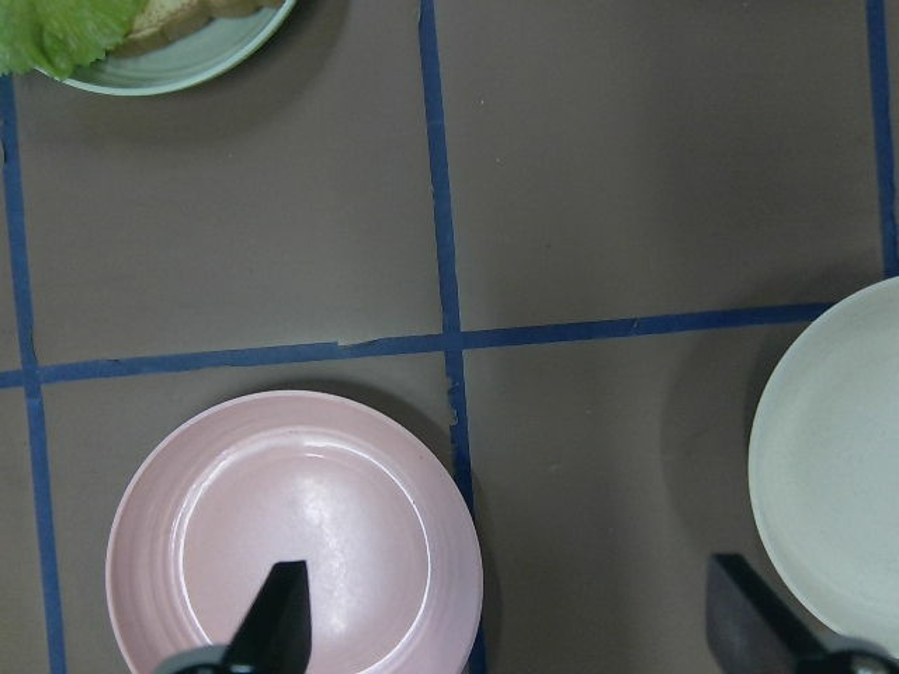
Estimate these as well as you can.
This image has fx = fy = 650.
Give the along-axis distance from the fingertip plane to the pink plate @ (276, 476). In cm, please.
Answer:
I'd say 20.6 centimeters.
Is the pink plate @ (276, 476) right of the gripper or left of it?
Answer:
Confirmed: left.
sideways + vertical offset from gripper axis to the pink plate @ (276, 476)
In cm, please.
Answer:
You'd move 11.5 centimeters left and 4.4 centimeters down.
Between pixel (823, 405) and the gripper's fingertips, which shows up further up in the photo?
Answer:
In the photo, pixel (823, 405) appears further up.
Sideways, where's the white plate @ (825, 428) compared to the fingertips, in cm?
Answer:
Should be 18.5 centimeters right.
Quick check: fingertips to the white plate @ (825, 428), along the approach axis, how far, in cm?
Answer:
19.0 centimeters.
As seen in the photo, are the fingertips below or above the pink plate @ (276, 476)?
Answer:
In the photo, the fingertips are below the pink plate @ (276, 476).
